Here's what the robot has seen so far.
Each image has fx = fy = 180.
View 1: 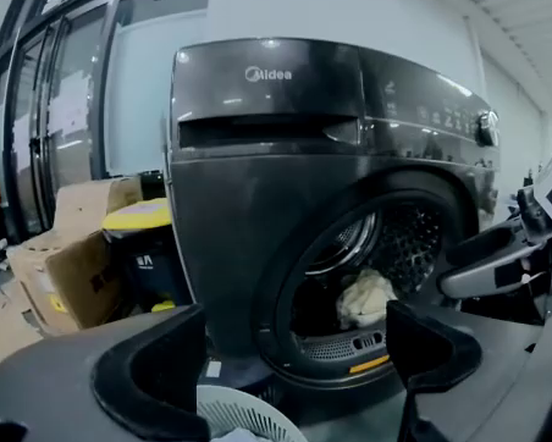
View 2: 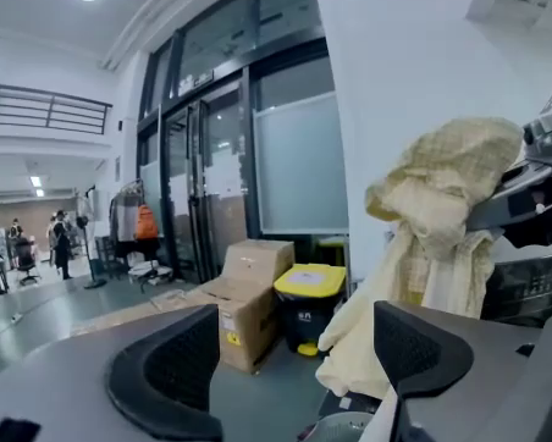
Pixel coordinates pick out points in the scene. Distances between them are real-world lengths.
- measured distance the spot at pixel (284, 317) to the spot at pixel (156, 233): 201 cm
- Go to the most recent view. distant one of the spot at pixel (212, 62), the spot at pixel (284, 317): the spot at pixel (212, 62)
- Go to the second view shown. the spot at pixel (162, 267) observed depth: 251 cm
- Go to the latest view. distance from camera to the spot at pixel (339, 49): 97 cm
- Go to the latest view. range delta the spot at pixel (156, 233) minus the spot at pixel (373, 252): 116 cm
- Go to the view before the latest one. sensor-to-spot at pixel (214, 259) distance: 21 cm
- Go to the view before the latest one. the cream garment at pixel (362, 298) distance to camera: 42 cm
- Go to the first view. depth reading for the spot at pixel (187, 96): 16 cm
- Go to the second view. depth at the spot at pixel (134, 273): 230 cm
